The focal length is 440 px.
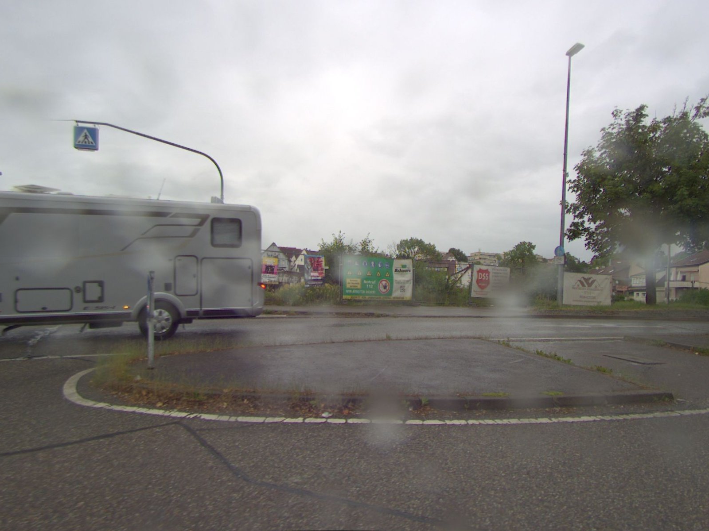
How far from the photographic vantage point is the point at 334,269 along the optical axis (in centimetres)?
1921

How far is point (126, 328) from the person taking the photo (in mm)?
8074

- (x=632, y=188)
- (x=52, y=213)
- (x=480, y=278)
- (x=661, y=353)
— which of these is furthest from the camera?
(x=480, y=278)

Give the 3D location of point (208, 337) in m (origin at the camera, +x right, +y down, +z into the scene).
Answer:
(-2.84, 1.35, 8.32)

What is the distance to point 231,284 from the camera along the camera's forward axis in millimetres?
8789

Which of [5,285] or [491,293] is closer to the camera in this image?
[5,285]

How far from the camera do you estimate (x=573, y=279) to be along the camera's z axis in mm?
25128

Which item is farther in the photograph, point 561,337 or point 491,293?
point 491,293

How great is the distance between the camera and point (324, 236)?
67.9ft

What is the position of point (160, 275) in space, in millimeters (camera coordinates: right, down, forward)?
(-3727, 187, 8227)

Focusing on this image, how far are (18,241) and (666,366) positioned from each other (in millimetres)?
10749

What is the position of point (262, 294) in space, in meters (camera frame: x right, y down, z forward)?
(-1.93, 0.58, 9.05)

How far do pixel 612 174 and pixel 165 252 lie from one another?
2101 centimetres

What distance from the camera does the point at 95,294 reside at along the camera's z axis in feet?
25.4

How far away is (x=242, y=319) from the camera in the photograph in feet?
29.4

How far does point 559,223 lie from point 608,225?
2.45 meters

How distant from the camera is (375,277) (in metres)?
18.2

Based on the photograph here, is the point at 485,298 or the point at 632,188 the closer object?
the point at 632,188

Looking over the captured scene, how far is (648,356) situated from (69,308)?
33.4 ft

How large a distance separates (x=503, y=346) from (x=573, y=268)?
20436 mm

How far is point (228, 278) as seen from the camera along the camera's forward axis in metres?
8.79

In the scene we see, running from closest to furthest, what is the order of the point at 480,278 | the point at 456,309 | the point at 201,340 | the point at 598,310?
1. the point at 201,340
2. the point at 456,309
3. the point at 598,310
4. the point at 480,278

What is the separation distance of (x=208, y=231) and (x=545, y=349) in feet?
21.3
